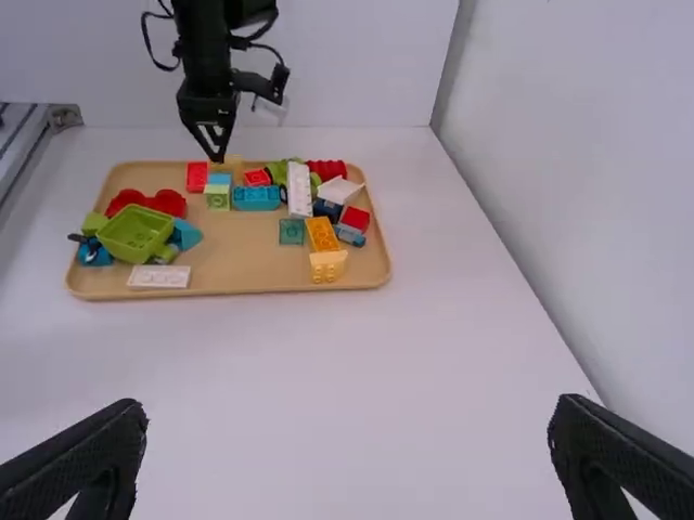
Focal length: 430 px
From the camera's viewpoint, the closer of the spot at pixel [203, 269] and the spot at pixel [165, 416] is the spot at pixel [165, 416].
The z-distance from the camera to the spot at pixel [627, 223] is 443 mm.
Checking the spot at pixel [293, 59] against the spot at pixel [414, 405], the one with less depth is the spot at pixel [414, 405].
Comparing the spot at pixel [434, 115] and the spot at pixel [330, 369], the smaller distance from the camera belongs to the spot at pixel [330, 369].
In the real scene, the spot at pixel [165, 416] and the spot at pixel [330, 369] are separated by 162 mm, point to point.
